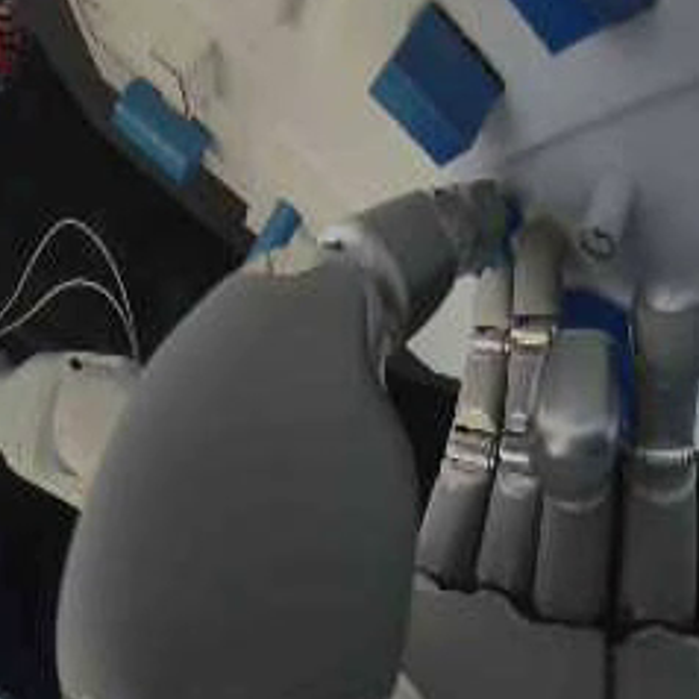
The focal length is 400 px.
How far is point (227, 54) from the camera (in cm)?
13.4
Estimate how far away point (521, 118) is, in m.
0.08
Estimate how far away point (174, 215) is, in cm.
57.9
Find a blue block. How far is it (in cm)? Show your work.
Position in the image: (439, 89)
Edges: (401, 47), (480, 126)
Apparent span = sqrt((480 - 401)^2 + (126 - 47)^2) = 112 px
Physical span ≈ 1.9 cm
Distance from the camera = focal length * physical span / apparent span = 400 * 1.9 / 112 = 6.8 cm
